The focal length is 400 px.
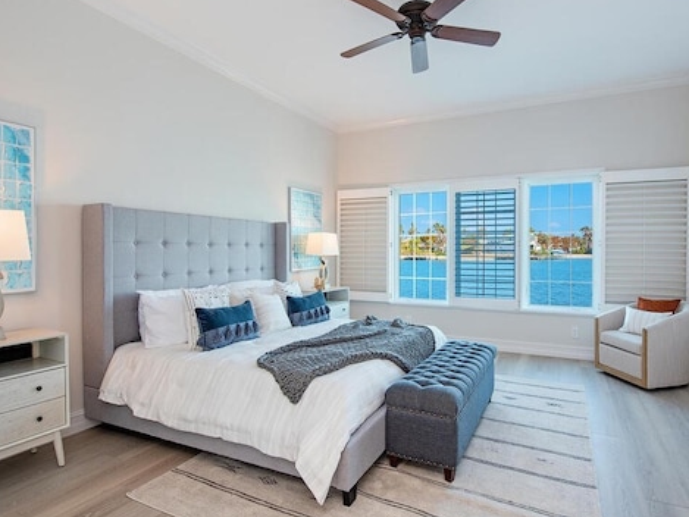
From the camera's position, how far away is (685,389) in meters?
3.47

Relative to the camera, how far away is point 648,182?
413cm

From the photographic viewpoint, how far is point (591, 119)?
4440 millimetres

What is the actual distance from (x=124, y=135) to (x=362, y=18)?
6.95 feet

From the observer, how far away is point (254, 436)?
2338 millimetres

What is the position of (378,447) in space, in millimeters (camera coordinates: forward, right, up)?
(2341, 210, -1097)

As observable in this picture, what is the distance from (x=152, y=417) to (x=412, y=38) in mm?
3101

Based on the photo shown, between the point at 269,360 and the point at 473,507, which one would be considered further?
the point at 269,360

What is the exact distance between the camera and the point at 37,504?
2.30 m

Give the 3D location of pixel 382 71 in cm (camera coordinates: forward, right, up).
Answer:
(412, 42, 194)

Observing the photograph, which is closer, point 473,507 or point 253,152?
point 473,507

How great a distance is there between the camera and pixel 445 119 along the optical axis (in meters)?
5.32

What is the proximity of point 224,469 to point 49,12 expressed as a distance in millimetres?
3252

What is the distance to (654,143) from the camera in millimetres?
4137

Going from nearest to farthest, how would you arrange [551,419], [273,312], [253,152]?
[551,419] → [273,312] → [253,152]

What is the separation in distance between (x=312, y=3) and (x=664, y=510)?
387 cm

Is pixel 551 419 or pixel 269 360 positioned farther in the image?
pixel 551 419

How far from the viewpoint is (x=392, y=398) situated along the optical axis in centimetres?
239

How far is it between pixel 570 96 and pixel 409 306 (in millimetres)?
3348

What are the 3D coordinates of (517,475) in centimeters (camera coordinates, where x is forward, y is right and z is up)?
(232, 104, -129)

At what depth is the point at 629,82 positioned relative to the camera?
4.12 metres

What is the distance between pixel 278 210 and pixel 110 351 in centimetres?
246

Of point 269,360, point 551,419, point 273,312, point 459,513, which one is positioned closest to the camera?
point 459,513
